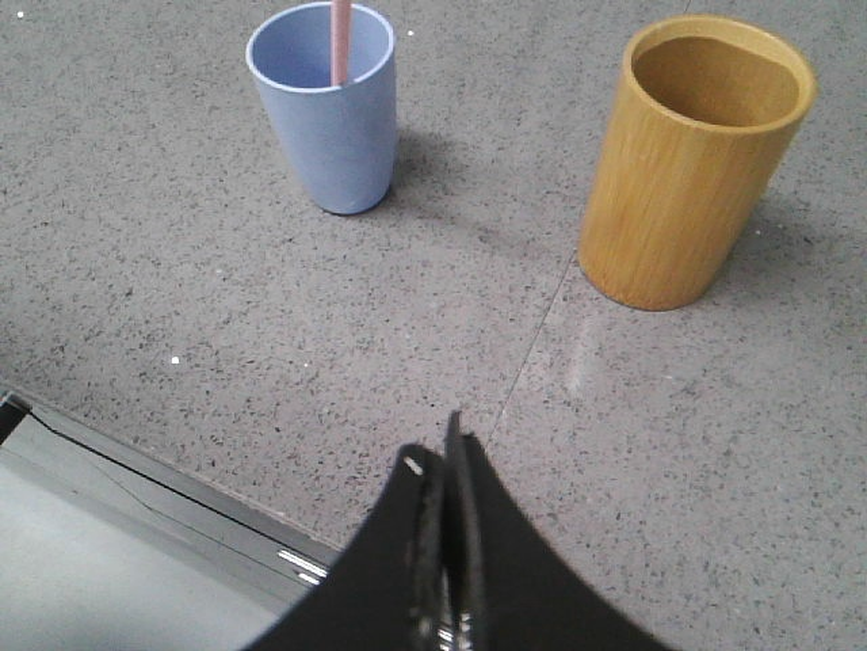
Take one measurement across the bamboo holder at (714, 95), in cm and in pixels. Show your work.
Actual size ≈ 7.7 cm
Edges: (610, 120), (756, 201)
Size in pixels = √((756 - 610)² + (201 - 120)²) = 167 px
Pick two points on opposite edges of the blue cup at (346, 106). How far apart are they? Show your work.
Actual size ≈ 6.9 cm
Edges: (265, 108), (394, 106)
Size in pixels = √((394 - 265)² + (108 - 106)²) = 129 px
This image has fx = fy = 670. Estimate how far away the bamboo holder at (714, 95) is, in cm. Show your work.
Depth = focal length × actual size / size in pixels = 670 × 7.7 / 167 = 30.9 cm
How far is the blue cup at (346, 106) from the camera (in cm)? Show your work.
Depth = focal length × actual size / size in pixels = 670 × 6.9 / 129 = 35.8 cm
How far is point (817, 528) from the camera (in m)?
0.310
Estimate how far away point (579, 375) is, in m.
0.359
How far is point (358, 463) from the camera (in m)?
0.336
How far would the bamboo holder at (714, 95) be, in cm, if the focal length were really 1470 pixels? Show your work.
Depth = focal length × actual size / size in pixels = 1470 × 7.7 / 167 = 67.8 cm
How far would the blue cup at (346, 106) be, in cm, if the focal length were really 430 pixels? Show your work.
Depth = focal length × actual size / size in pixels = 430 × 6.9 / 129 = 23.0 cm
